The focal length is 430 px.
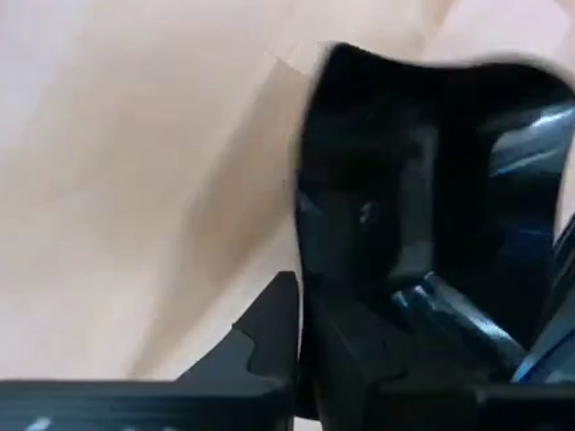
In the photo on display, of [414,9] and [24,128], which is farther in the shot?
[414,9]

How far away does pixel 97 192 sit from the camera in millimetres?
109

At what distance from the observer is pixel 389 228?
118mm

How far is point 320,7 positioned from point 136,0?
0.047 metres

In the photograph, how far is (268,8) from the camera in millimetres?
112

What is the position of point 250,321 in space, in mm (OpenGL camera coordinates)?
(-7, -19, -76)

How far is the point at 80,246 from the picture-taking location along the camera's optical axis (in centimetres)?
11.0

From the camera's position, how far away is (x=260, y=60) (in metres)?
0.114

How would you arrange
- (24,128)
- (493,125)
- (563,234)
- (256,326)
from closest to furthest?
(256,326)
(24,128)
(493,125)
(563,234)

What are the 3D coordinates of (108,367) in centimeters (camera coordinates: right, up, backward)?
(-5.1, -4.4, -12.0)

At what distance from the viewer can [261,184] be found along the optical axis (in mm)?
122

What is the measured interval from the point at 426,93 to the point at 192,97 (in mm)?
62

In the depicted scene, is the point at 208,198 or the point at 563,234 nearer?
the point at 208,198

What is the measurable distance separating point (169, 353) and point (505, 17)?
14.3cm

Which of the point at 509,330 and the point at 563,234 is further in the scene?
the point at 563,234

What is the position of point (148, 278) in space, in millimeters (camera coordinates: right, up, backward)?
(-39, -18, -118)

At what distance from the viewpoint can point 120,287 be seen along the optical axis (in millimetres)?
116

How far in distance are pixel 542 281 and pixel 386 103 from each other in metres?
0.069

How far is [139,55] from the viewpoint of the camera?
105 millimetres

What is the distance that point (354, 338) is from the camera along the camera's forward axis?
71 millimetres

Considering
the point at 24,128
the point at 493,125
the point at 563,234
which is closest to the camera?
the point at 24,128

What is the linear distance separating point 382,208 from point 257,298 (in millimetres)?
48

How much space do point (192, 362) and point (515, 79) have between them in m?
0.121
